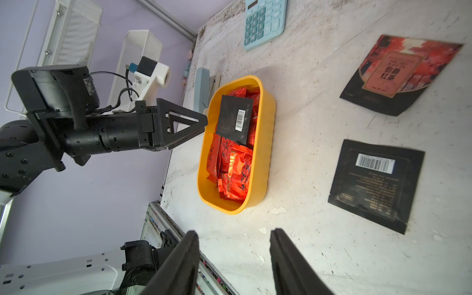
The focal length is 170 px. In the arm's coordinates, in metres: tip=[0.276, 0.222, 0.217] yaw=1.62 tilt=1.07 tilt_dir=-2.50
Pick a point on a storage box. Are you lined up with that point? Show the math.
Storage box: at (254, 83)
Going straight down, the gripper lands at: (339, 222)
Gap right in the image ≈ -0.088 m
Gap up in the image ≈ 0.233 m
Image right, in the arm's axes = (cos(yaw), sin(yaw)) = (cos(1.62), sin(1.62)) = (-0.049, 0.999)
Image up, in the arm's axes = (-sin(yaw), cos(yaw)) = (-0.999, -0.049)
Move = gap right × image right + gap up × image up = -0.088 × (-0.049, 0.999) + 0.233 × (-0.999, -0.049) = (-0.228, -0.099) m
Goal = tip + move = (0.276, 0.222) + (-0.228, -0.099) = (0.048, 0.123) m
Length of the move = √((-0.228)² + (-0.099)²) = 0.249 m
Lined up (within 0.02 m)? 0.249 ≥ 0.02, so no
